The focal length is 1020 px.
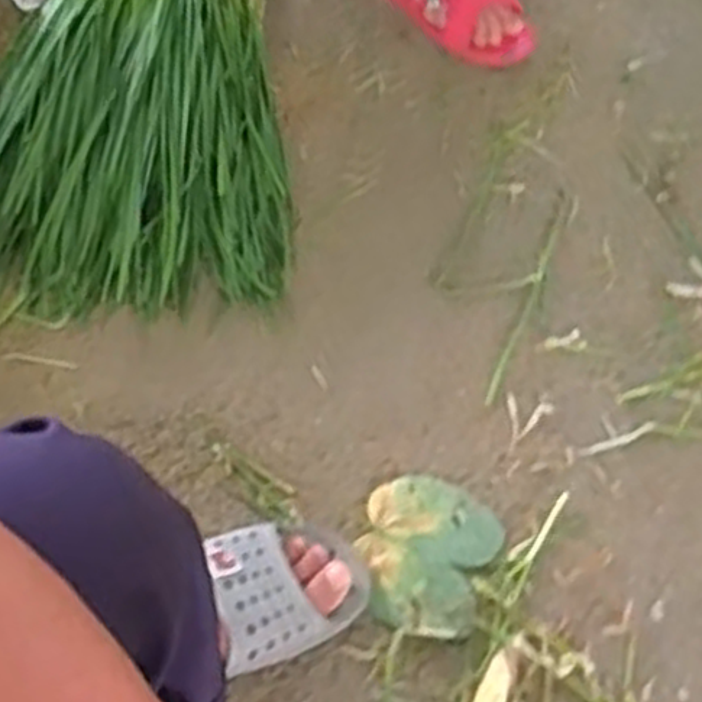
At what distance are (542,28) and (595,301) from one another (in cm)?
35.6

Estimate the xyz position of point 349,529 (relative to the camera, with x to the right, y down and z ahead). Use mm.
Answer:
(-4, 144, 862)

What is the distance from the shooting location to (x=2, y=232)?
0.923 metres

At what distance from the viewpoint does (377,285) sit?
966 mm

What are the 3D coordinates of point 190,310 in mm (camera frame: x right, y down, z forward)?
(-150, -39, 935)

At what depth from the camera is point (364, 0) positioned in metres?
1.124

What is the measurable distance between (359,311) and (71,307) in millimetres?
268

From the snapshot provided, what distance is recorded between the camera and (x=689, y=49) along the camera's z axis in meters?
1.143

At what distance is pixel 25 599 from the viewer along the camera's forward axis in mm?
282

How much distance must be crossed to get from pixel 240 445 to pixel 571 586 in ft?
0.956

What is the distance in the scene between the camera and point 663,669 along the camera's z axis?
2.742ft

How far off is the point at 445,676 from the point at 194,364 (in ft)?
1.091

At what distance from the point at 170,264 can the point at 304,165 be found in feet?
0.615

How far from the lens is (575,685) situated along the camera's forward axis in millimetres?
816

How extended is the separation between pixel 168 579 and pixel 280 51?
0.820m

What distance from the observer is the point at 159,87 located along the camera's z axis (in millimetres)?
969

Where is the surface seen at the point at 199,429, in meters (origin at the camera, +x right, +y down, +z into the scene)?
(-0.134, 0.067, 0.891)

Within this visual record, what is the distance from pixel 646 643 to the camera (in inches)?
33.13
